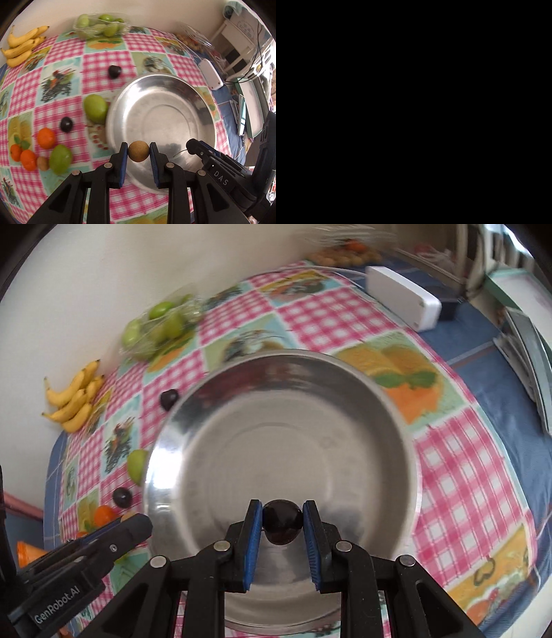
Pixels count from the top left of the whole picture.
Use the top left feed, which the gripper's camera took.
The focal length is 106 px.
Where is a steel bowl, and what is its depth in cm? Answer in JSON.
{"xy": [203, 103], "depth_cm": 21.6}
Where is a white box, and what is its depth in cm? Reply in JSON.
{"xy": [210, 75], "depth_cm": 28.2}
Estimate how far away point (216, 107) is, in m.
0.272
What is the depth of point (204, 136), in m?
0.211
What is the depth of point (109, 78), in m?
0.209
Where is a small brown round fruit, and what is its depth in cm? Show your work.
Location: (138, 150)
Edge pixels: (138, 140), (138, 162)
Span in pixels = 162 - 140 = 22 px
Real span ≈ 2.4 cm
Distance = focal length × real span / span in pixels = 106 × 2.4 / 22 = 11.6 cm
